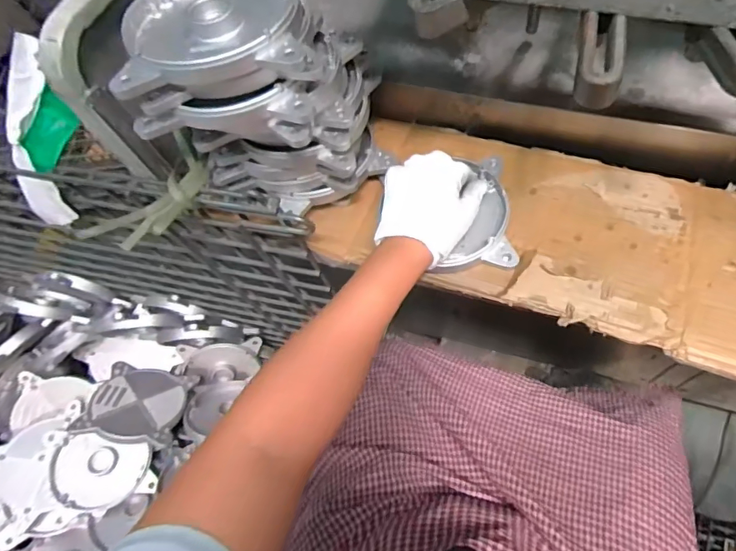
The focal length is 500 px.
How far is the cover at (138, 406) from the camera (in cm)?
83.9
